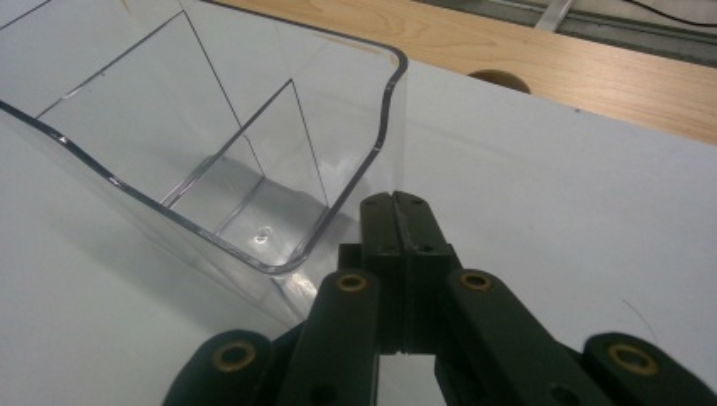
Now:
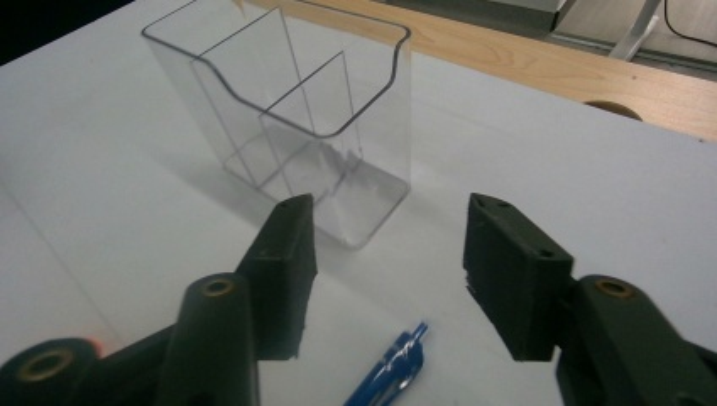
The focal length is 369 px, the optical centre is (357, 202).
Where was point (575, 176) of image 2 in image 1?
[447, 160]
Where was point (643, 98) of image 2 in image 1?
[531, 65]
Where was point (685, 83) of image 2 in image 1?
[573, 47]
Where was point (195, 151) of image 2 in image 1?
[23, 158]
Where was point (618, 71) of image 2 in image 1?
[510, 36]
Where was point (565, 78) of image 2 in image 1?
[456, 46]
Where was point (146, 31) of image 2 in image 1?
out of view
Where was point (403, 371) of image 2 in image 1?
out of view
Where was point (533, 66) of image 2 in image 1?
[424, 35]
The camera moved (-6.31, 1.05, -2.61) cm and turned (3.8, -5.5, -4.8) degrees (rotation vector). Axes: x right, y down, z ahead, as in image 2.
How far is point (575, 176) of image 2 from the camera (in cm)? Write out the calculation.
In image 1: (447, 160)
Lens distortion: small
Without the rotation = (447, 160) rotated by (-3.8, 5.5, 4.8) degrees = (487, 193)
Parallax in x = 487 - 575 = -88 px
Pixels from centre = 487 - 357 = 130 px
Depth = (focal length · move right - pixels from centre · move ahead) / parallax = (369 · (-6.31) - 130 · (-2.61)) / (-88) = (-2328.39 - (-339.3)) / (-88) = -1989.09 / (-88) = 22.6 cm
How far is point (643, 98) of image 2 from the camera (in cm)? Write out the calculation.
In image 1: (531, 65)
Lens distortion: small
Without the rotation = (531, 65) rotated by (-3.8, 5.5, 4.8) degrees = (583, 103)
Parallax in x = 583 - 643 = -60 px
Pixels from centre = 583 - 357 = 226 px
Depth = (focal length · move right - pixels from centre · move ahead) / parallax = (369 · (-6.31) - 226 · (-2.61)) / (-60) = (-2328.39 - (-589.86)) / (-60) = -1738.53 / (-60) = 29.0 cm
